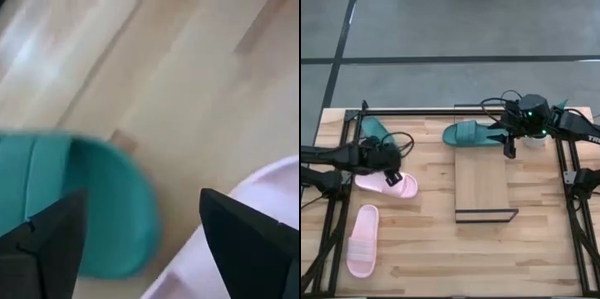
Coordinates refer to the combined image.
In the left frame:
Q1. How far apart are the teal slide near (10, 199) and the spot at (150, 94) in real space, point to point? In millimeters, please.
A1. Roughly 128mm.

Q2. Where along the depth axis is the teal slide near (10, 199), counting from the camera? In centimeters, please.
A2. Somewhere near 16cm.

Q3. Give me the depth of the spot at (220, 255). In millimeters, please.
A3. Approximately 91mm.

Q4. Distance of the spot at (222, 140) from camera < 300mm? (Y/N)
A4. Y

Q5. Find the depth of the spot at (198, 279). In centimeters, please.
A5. The camera is 18cm from the spot at (198, 279).

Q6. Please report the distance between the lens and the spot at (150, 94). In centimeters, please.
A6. It's roughly 21cm from the lens.

